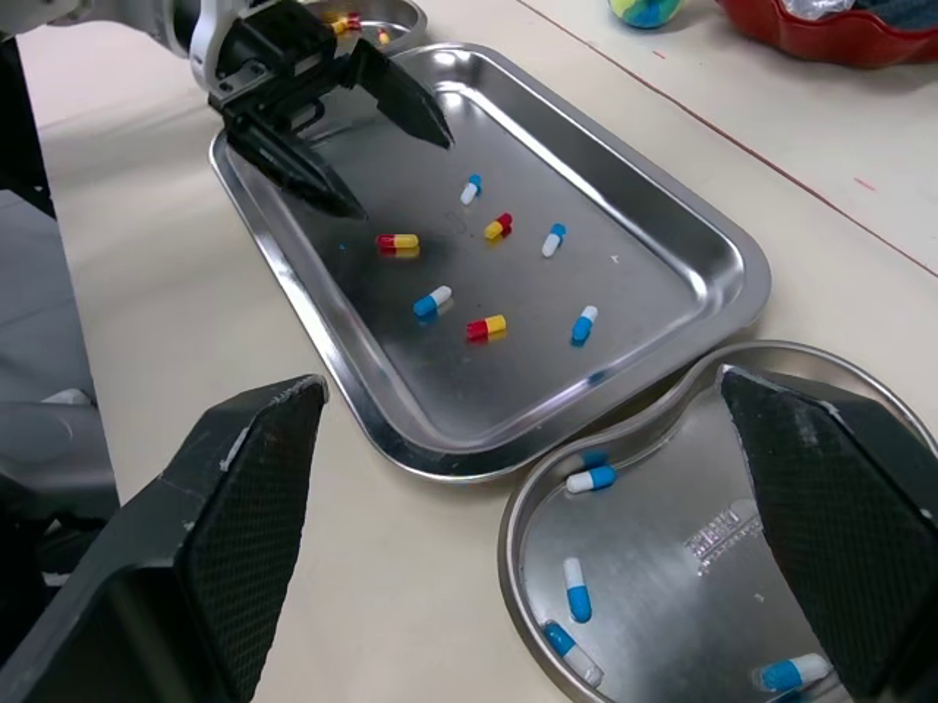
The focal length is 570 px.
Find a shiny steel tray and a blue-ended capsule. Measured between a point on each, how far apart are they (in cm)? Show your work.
Shiny steel tray: pixel (458, 410), depth ≈ 25.7 cm
Blue-ended capsule: pixel (578, 596), depth ≈ 20.3 cm
Gap across the image ≈ 7.5 cm
Depth gap = 25.7 - 20.3 = 5.4 cm
Distance = √(gap across the image² + depth gap²) = √(7.5² + 5.4²) = 9.2 cm
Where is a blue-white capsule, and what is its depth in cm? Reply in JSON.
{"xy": [428, 303], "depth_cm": 29.1}
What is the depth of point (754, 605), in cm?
20.3
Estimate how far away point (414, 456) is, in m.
0.221
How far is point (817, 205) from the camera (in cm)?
31.8
